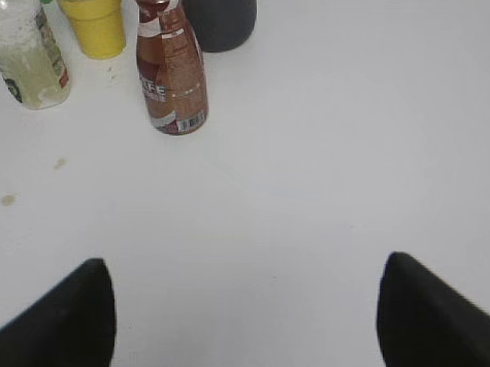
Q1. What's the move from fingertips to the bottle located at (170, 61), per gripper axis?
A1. 56 millimetres to the left / 0 millimetres up / 307 millimetres forward

